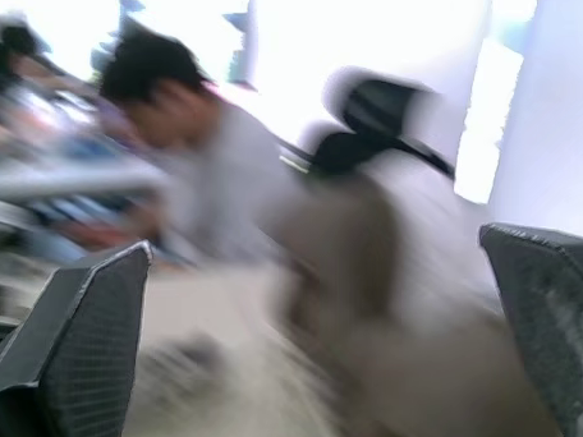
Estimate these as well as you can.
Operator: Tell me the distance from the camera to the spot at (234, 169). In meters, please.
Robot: 0.97 m
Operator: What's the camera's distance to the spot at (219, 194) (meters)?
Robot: 0.98 m
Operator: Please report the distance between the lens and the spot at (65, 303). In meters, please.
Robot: 0.07 m
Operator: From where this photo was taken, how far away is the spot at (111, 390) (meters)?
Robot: 0.08 m
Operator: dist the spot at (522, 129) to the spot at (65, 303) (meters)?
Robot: 1.19 m
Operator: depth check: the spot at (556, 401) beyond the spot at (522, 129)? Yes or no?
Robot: No
